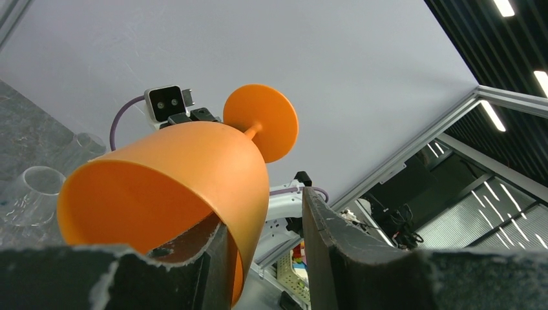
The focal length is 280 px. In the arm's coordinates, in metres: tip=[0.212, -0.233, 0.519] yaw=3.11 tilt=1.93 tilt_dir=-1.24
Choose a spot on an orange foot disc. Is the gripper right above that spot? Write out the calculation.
Orange foot disc: pixel (259, 113)
Going straight down, the gripper lands at: (267, 197)
Offset right in the picture ≈ -0.022 m
Offset up in the picture ≈ 0.111 m
Picture right, in the arm's axes = (cos(yaw), sin(yaw)) = (cos(3.11), sin(3.11)) = (-1.000, 0.032)
Picture up, in the arm's axes = (-sin(yaw), cos(yaw)) = (-0.032, -1.000)
Move = offset right × picture right + offset up × picture up = -0.022 × (-1.000, 0.032) + 0.111 × (-0.032, -1.000) = (0.018, -0.112) m
Target = tip + move = (0.212, -0.233) + (0.018, -0.112) = (0.230, -0.345) m
Length of the move = √(0.018² + (-0.112)²) = 0.113 m
Lined up (within 0.02 m)? 0.113 ≥ 0.02, so no
